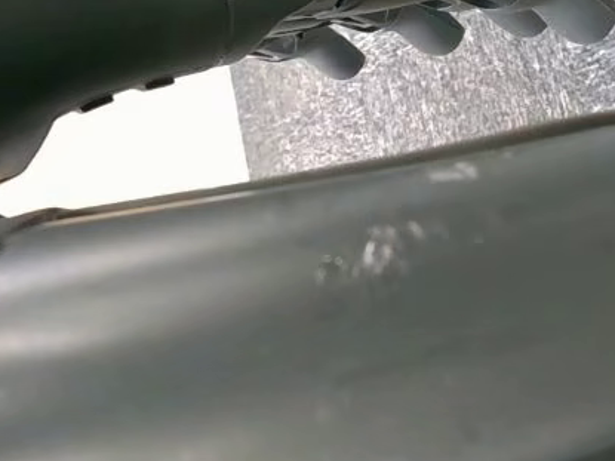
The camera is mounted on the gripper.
Prompt: how much farther is the surface at column 264, row 79 compared to the surface at column 593, row 70
Response: 897 mm

Prompt: I want the one farther from the camera, the surface at column 387, row 80 or the surface at column 602, row 58.
Response: the surface at column 387, row 80

Prompt: Depth of the surface at column 159, row 159 from the viewer?
Response: 1410 mm

Prompt: Say which is more distant from the camera: the surface at column 581, row 86 or the surface at column 209, row 138.
Response: the surface at column 209, row 138

